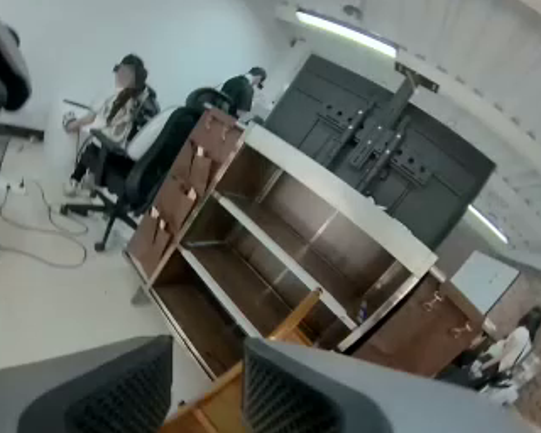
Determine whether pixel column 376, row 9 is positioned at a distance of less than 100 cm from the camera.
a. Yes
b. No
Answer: b
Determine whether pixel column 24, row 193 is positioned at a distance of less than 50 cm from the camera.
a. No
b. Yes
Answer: a
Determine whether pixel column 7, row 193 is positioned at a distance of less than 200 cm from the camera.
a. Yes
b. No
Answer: a
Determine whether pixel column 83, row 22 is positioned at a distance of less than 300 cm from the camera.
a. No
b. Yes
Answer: b
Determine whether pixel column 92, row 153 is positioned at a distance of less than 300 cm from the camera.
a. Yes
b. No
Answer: a
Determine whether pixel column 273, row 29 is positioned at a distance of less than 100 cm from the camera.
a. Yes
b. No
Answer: b
